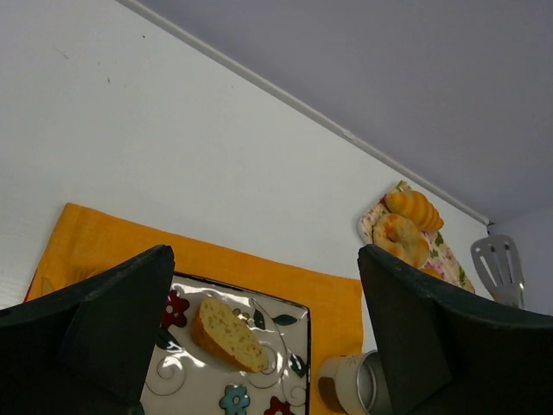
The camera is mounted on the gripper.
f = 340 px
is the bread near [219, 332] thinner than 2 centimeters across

no

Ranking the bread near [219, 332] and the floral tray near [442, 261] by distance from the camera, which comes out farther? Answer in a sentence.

The floral tray is further.

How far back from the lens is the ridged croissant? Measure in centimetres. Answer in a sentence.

I'd say 63.1 centimeters.

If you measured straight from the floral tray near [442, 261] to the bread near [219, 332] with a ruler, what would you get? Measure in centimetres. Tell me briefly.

Straight line: 53.9 centimeters.

